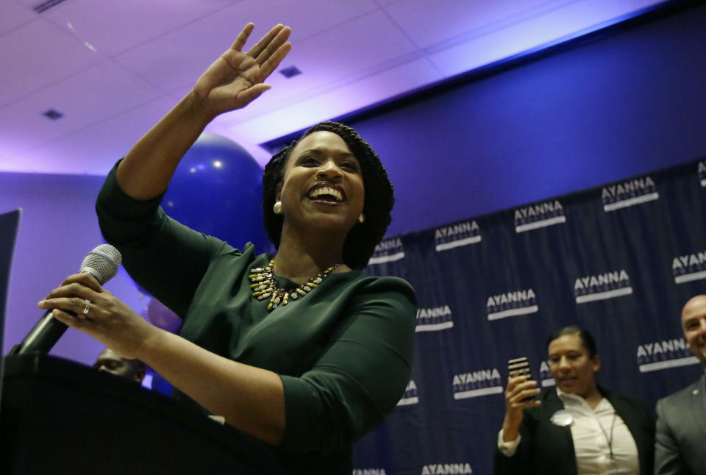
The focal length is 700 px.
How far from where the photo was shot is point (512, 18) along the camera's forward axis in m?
4.43

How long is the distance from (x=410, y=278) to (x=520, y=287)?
2.37 feet

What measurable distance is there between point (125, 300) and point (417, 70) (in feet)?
9.87

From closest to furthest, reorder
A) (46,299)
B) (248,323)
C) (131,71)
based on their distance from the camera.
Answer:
(46,299)
(248,323)
(131,71)

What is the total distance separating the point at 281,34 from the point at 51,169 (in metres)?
5.04

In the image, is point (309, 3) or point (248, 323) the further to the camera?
point (309, 3)

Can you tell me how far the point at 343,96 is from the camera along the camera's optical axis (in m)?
5.17

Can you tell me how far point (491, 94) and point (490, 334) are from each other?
1752 millimetres

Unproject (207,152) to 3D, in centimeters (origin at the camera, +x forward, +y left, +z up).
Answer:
(327, 68, 40)

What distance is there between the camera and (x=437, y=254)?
14.7ft

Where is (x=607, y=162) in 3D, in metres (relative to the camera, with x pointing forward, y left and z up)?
(4.35, -1.58, 0.47)

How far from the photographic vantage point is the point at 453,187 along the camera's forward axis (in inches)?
191

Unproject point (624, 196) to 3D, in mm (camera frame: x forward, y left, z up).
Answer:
(4000, -1549, 233)

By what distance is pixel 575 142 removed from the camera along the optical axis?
4.49 metres

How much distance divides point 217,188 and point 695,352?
2.36 m

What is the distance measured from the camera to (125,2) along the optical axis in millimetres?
3932

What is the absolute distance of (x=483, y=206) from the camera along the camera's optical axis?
4.70 meters

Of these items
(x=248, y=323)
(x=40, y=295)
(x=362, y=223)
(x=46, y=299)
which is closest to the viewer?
(x=46, y=299)

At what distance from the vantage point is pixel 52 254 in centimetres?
558

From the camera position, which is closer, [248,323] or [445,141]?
[248,323]

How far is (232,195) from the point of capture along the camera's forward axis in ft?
10.4

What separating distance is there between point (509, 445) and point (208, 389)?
2.68 metres

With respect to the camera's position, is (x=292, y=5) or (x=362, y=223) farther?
(x=292, y=5)
